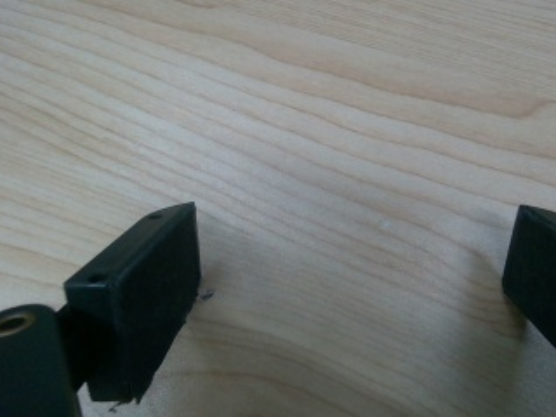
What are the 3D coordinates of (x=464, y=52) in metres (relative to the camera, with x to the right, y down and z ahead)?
(0.070, -0.058, 0.134)

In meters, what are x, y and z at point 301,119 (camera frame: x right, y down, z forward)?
(0.008, -0.030, 0.127)

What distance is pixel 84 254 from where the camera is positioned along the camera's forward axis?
11.4 cm

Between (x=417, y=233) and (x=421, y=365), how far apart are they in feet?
0.116

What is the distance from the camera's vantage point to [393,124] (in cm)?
12.3

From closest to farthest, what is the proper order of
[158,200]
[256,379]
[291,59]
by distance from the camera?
[256,379] < [158,200] < [291,59]

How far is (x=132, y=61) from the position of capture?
0.480 ft

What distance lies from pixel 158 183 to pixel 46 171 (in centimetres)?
3.8

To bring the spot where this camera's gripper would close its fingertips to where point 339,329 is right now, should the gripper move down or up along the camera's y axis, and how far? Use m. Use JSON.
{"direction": "down", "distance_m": 0.025}

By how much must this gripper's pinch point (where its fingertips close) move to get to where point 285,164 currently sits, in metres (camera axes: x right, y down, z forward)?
(-0.017, -0.020, 0.009)

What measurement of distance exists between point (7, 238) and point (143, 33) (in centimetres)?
8.9

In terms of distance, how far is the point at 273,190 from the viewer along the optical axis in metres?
0.117

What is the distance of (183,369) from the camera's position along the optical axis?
0.097 metres

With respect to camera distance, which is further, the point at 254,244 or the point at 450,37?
the point at 450,37

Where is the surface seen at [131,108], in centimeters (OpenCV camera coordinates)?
(-5.1, -3.5, 13.6)

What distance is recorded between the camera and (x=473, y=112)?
122 millimetres

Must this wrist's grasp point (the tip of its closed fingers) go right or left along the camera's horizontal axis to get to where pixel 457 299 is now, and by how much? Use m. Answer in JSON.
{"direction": "right", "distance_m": 0.028}

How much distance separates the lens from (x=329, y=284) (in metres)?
0.102

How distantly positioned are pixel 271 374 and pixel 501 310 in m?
0.062

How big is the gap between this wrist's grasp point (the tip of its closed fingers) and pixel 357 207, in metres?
0.008

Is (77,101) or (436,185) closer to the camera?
(436,185)

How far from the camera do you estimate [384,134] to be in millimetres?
121

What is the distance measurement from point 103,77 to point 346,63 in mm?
89

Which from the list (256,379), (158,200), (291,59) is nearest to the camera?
(256,379)

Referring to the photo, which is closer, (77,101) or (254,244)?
(254,244)

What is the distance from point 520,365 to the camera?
88 mm

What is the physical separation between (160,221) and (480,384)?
0.084 metres
